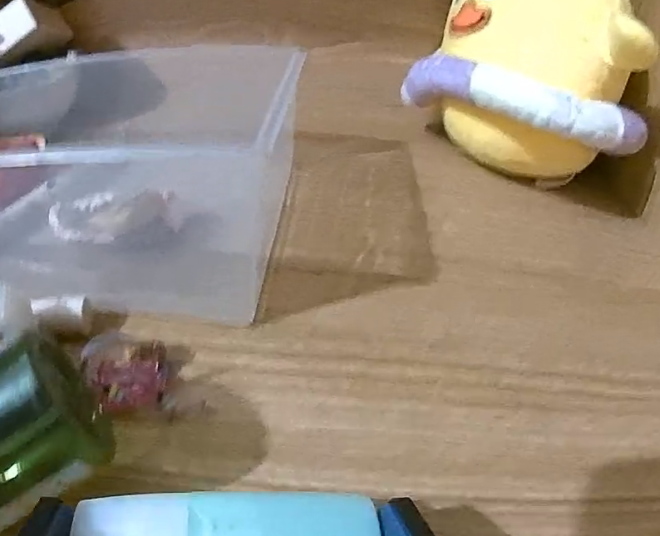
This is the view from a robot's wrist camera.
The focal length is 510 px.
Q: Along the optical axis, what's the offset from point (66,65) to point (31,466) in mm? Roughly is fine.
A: -176 mm.
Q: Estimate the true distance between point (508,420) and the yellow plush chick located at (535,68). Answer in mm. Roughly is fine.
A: 196 mm.
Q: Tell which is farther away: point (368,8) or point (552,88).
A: Point (368,8).
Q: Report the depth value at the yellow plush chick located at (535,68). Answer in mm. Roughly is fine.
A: 258 mm.
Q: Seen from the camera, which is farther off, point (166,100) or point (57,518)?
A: Point (166,100).
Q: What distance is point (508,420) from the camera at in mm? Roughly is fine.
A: 167 mm.
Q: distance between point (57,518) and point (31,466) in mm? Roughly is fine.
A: 17 mm.
